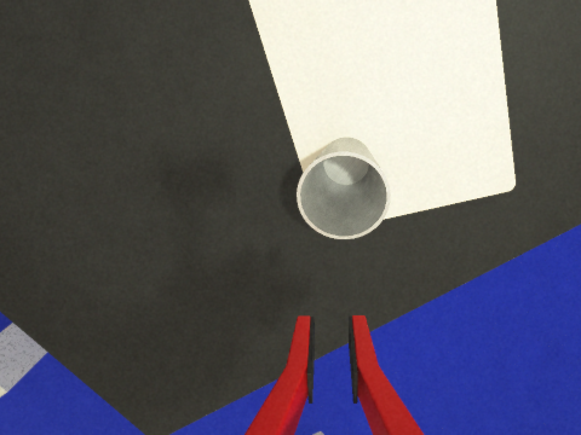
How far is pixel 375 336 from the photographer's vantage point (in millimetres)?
1600

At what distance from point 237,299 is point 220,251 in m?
0.068

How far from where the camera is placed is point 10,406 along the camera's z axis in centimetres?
211.1

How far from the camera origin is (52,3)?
0.395m

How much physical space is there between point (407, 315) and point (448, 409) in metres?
0.533

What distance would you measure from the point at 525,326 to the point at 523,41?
1454mm

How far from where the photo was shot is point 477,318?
1494 mm

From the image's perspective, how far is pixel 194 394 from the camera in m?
0.585

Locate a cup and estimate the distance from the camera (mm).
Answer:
(344,191), 402 mm

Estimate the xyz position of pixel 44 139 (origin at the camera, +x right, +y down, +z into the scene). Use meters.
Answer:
(-0.270, -0.086, 0.455)

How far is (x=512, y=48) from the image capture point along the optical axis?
34.6 centimetres

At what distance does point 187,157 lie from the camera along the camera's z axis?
43.8 centimetres

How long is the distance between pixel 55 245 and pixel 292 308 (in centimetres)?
30.5

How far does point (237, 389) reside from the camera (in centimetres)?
56.8

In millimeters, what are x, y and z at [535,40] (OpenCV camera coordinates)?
(218, -158, 340)
